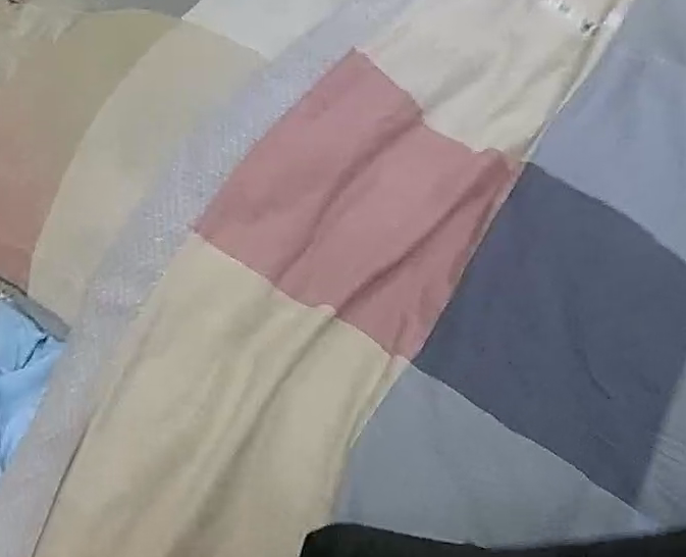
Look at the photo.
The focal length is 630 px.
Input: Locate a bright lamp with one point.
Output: The camera can't see the bright lamp from here.
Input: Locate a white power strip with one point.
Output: I'd need a view that shows the white power strip, and this one doesn't.
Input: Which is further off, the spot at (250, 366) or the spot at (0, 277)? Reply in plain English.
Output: Of the spot at (250, 366) and the spot at (0, 277), the more distant from the viewpoint is the spot at (0, 277).
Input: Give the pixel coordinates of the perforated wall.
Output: No perforated wall in view, so I can't say.
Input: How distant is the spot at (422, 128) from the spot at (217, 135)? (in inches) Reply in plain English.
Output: The distance of the spot at (217, 135) from the spot at (422, 128) is about 6.0in.
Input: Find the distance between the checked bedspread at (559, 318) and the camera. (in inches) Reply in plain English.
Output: The camera depth at the checked bedspread at (559, 318) is 14.9in.
